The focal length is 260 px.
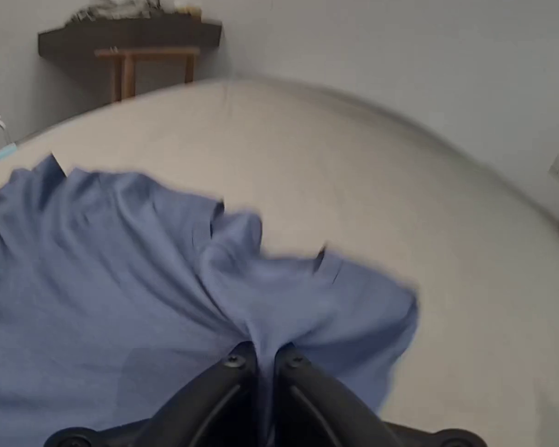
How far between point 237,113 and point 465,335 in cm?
65.0

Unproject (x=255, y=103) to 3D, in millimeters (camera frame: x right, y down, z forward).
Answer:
(-68, -357, 725)

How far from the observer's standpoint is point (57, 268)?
0.565 feet

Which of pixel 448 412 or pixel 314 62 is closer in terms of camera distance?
pixel 448 412

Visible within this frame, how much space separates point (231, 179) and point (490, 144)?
52.89 inches

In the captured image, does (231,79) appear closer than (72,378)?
No

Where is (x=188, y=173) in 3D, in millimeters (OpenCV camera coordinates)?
(-134, -74, 365)

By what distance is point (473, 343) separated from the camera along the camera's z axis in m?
0.241

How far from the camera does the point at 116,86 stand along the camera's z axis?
98.2cm

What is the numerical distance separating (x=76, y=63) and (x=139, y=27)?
986 mm

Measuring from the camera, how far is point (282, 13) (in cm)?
102.8

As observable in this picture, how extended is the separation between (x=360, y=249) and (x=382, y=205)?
14.2cm

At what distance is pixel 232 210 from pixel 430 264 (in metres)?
0.289

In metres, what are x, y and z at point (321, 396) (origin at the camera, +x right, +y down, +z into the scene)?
(0.013, 0.052, 0.067)

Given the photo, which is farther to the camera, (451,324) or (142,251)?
(451,324)

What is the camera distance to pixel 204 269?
7.60 inches

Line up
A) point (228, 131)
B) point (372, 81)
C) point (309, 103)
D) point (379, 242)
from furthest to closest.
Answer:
point (372, 81) → point (309, 103) → point (228, 131) → point (379, 242)

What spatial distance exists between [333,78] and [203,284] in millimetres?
1268

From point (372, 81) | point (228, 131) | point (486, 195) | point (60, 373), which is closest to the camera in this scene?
point (60, 373)

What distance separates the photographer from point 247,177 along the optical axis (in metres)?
0.391

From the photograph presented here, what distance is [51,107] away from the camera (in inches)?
46.00

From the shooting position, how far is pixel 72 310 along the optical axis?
0.497ft

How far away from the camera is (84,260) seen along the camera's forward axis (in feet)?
0.609
